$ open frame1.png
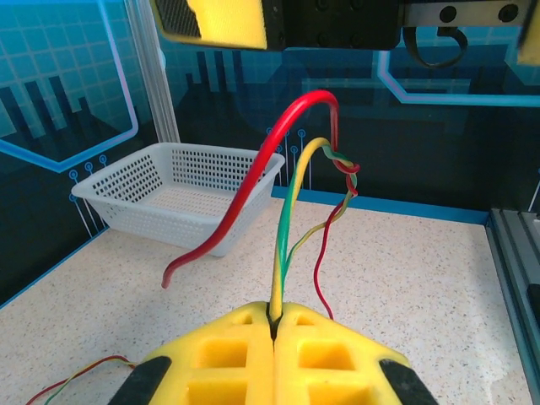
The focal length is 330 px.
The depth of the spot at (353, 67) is 60.2 centimetres.
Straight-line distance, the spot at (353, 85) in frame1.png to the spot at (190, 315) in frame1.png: 49.3 centimetres.
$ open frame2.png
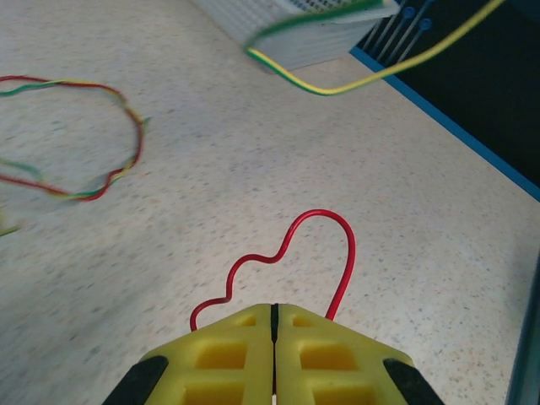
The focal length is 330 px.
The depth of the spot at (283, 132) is 39.6 centimetres.
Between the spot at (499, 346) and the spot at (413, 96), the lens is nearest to the spot at (499, 346).
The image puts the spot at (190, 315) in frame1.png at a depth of 46.3 centimetres.
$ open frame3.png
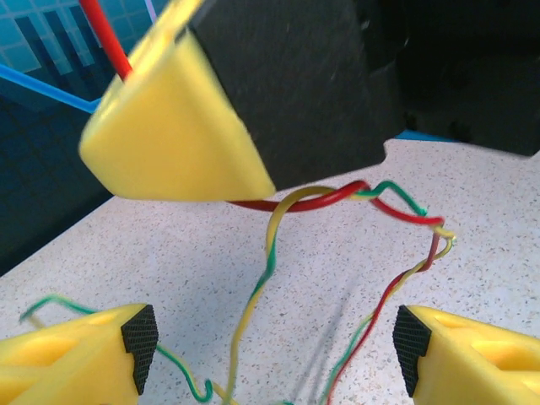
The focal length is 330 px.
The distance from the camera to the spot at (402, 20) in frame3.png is 7.5 centimetres.
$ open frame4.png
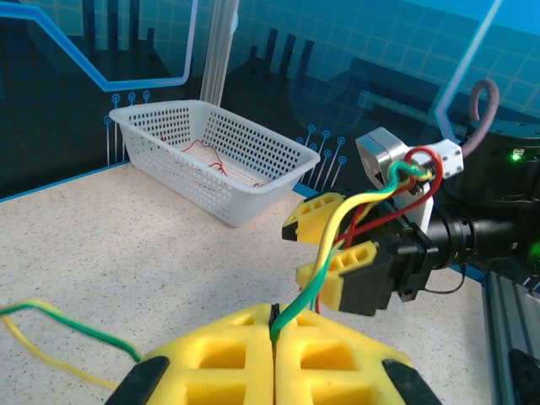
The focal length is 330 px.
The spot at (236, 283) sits 46.2 centimetres from the camera.
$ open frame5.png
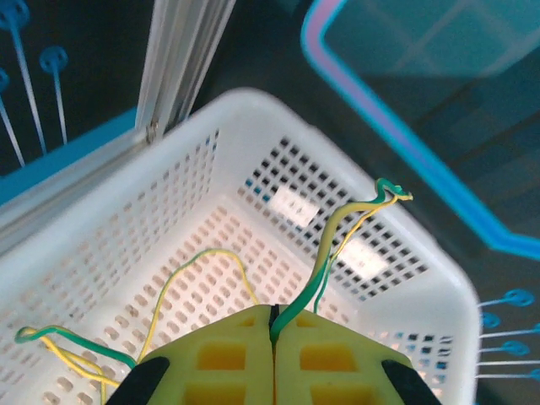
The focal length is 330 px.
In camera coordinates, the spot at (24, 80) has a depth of 19.7 centimetres.
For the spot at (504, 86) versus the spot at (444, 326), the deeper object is the spot at (444, 326).
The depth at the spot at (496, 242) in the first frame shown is 55.2 centimetres.
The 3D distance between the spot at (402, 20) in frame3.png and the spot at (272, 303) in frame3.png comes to 30.3 centimetres.
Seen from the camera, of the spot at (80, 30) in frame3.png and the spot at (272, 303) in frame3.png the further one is the spot at (80, 30) in frame3.png.
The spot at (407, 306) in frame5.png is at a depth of 28.4 centimetres.
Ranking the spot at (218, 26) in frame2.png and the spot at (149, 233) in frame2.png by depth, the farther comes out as the spot at (218, 26) in frame2.png.
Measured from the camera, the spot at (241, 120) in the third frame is 6.1 centimetres away.
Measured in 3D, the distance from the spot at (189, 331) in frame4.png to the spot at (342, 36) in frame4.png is 59.3 centimetres.
